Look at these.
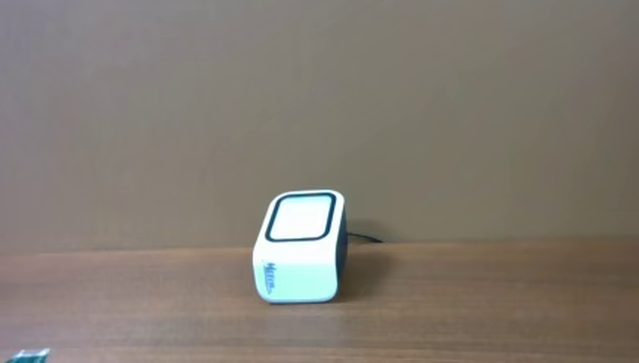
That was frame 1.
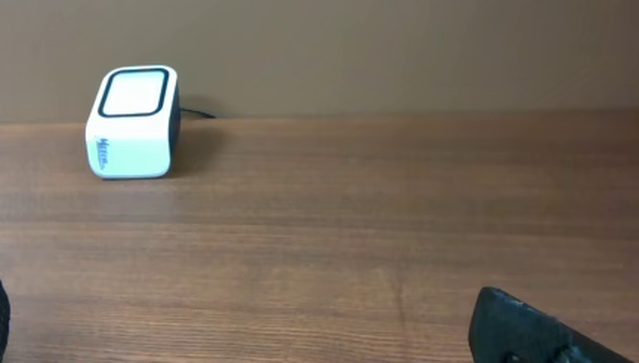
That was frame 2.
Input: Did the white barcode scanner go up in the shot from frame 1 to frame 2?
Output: yes
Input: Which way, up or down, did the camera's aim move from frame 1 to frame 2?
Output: down
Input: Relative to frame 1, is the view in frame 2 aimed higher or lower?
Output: lower
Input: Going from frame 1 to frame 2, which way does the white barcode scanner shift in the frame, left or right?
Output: left
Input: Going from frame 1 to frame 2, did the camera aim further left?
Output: no
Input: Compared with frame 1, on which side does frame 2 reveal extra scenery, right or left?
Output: right
